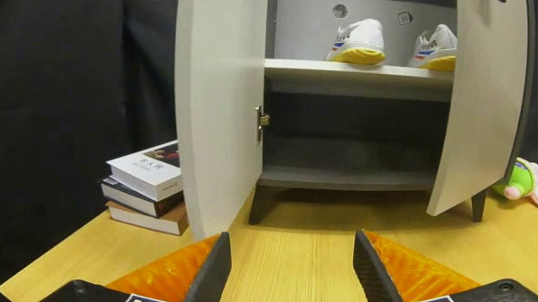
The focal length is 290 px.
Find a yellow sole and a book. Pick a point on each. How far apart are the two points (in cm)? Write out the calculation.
Yellow sole: at (359, 56), depth ≈ 41.6 cm
Book: at (146, 169), depth ≈ 49.9 cm
Gap in the image plane ≈ 45.0 cm
Depth gap = 49.9 - 41.6 = 8.3 cm
Straight-line distance = √(gap in the image plane² + depth gap²) = √(45.0² + 8.3²) = 45.8 cm
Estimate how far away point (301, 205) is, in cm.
60.9
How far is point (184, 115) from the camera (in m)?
0.213
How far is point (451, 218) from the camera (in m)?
0.537
